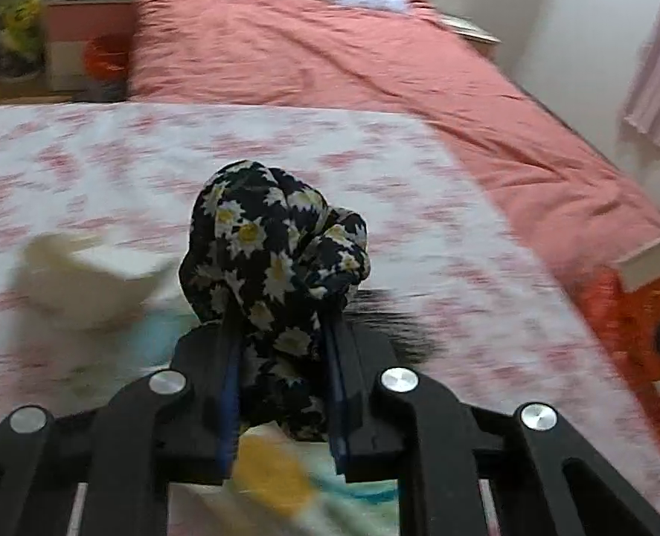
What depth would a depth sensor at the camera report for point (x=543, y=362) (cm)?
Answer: 31.6 centimeters
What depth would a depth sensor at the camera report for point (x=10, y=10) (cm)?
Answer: 141.6 centimeters
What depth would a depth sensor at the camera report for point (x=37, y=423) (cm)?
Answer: 6.3 centimeters
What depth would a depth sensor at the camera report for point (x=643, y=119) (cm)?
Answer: 209.7 centimeters
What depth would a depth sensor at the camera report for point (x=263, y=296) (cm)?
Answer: 10.2 centimeters
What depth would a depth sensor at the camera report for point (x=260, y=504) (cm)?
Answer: 18.9 centimeters
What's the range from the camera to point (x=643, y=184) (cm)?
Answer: 224.7 centimeters
